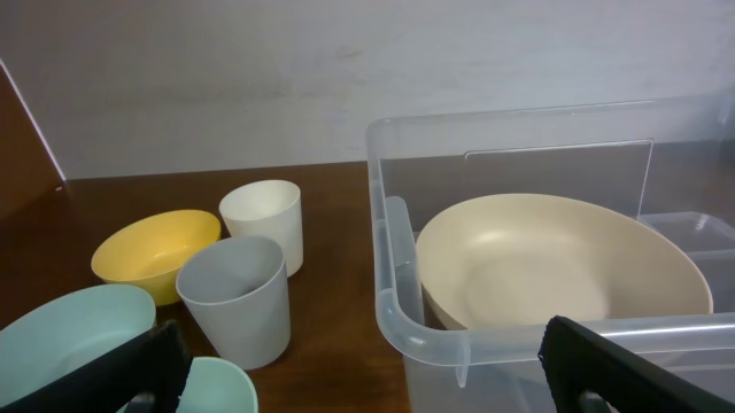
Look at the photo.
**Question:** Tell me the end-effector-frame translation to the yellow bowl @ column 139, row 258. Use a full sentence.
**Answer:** The TCP reaches the yellow bowl @ column 139, row 258 after a tool-frame translation of 9.7 inches left, 6.0 inches down and 10.3 inches forward.

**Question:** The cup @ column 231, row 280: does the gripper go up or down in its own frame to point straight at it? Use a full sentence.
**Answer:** In the gripper's frame, the vertical direction toward the cup @ column 231, row 280 is down.

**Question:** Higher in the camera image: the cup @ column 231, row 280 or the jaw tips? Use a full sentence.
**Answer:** The cup @ column 231, row 280 is higher in the camera image.

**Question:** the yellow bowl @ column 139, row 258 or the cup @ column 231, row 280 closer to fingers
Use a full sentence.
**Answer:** Measured against the yellow bowl @ column 139, row 258 and the cup @ column 231, row 280, the gripper tips sit closer to the cup.

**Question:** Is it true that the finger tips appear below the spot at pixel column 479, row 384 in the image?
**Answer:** No.

